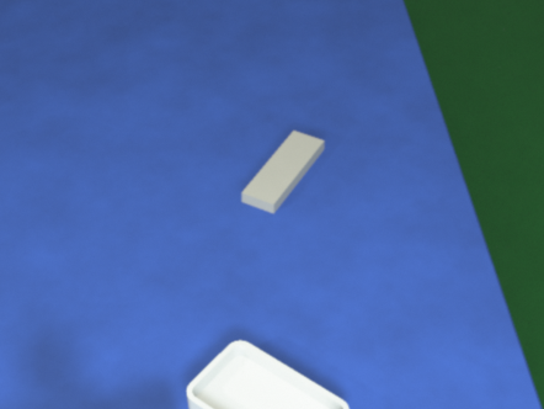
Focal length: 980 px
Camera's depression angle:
44°
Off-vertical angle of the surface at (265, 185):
90°
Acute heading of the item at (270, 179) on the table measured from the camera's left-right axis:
61°
